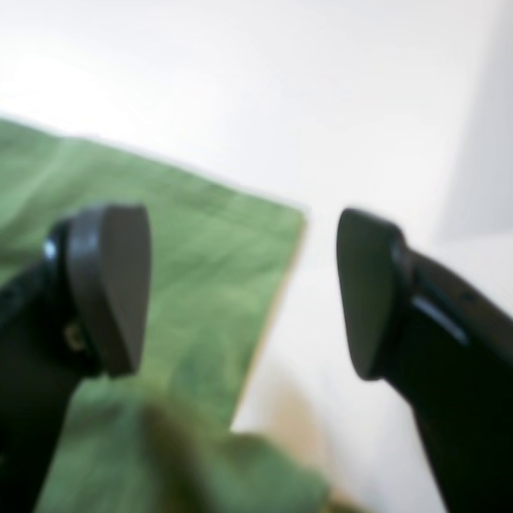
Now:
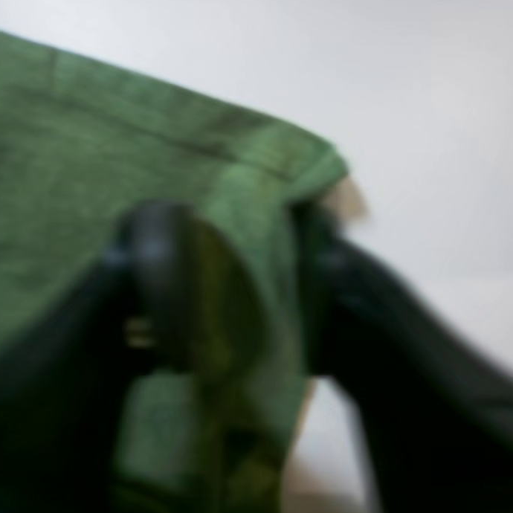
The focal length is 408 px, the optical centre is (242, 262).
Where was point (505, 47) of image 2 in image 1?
[345, 133]
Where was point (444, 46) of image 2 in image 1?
[311, 133]
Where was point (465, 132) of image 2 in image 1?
[328, 178]
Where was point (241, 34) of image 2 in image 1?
[196, 131]
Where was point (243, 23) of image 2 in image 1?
[197, 125]
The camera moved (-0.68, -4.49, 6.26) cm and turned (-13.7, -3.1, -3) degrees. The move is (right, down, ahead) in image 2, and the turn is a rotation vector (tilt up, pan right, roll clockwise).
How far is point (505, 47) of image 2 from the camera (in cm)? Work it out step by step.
Same point in image 1: (345, 133)
Lens distortion: small
Corrected for the turn = (345, 133) rotated by (13.7, 3.1, 3) degrees = (393, 18)
Shift in x = 393 - 505 = -112 px
Pixels from centre = 393 - 242 = 151 px
Depth = (focal length * move right - pixels from centre * move ahead) / shift = (408 * (-0.68) - 151 * 6.26) / (-112) = (-277.44 - 945.26) / (-112) = -1222.7 / (-112) = 10.9 cm
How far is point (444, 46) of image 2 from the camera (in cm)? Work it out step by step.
Same point in image 1: (311, 133)
Lens distortion: small
Corrected for the turn = (311, 133) rotated by (13.7, 3.1, 3) degrees = (354, 17)
Shift in x = 354 - 444 = -90 px
Pixels from centre = 354 - 242 = 112 px
Depth = (focal length * move right - pixels from centre * move ahead) / shift = (408 * (-0.68) - 112 * 6.26) / (-90) = (-277.44 - 701.12) / (-90) = -978.56 / (-90) = 10.9 cm
